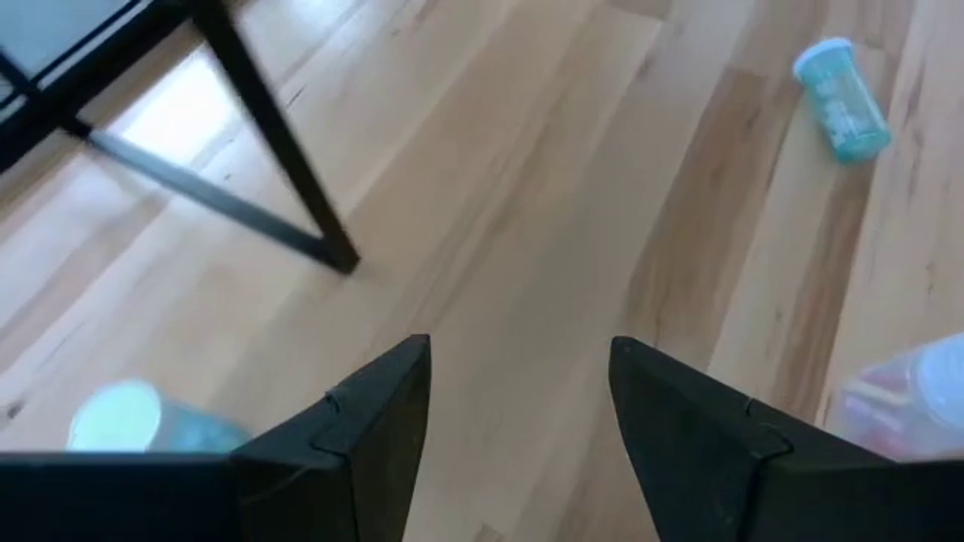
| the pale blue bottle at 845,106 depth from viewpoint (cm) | 24.8 |
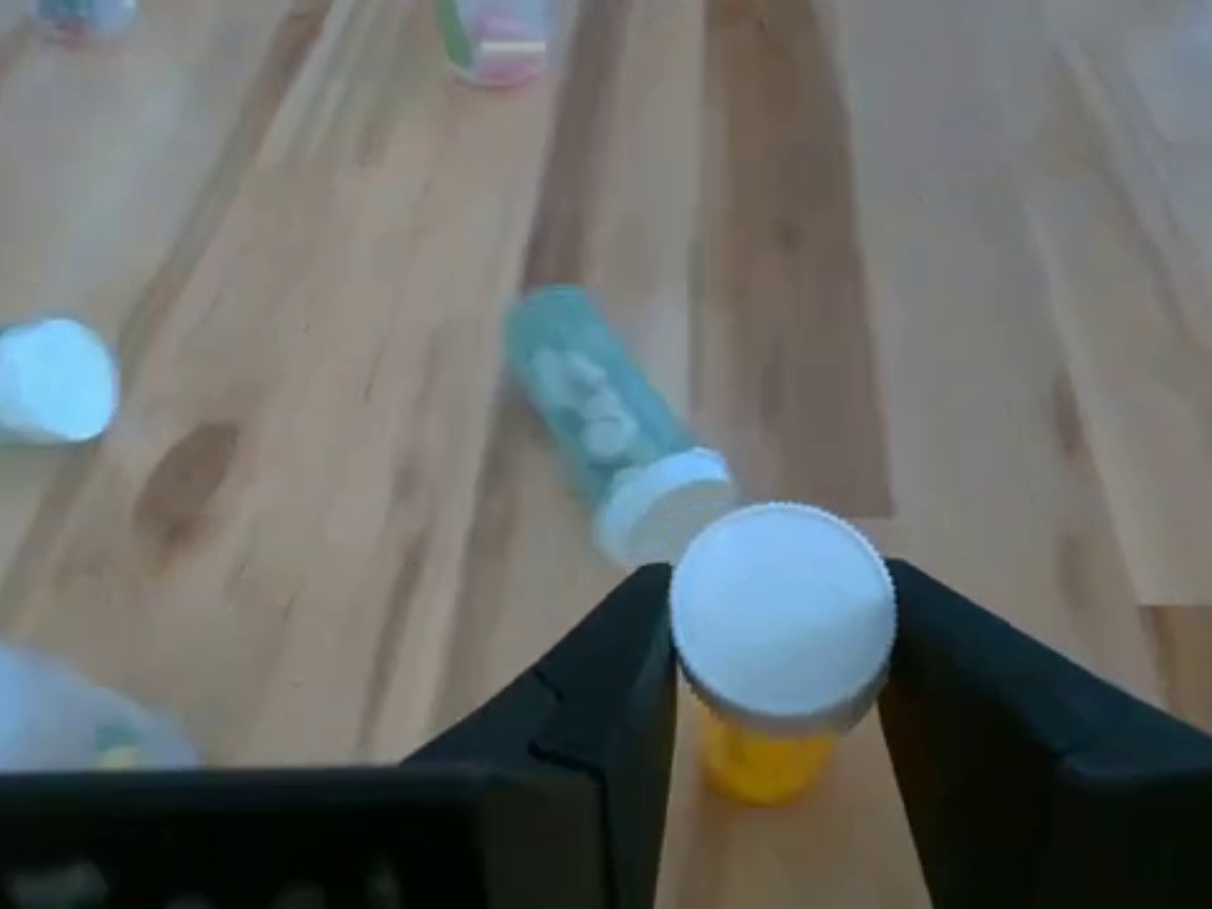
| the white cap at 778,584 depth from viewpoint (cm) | 9.3 |
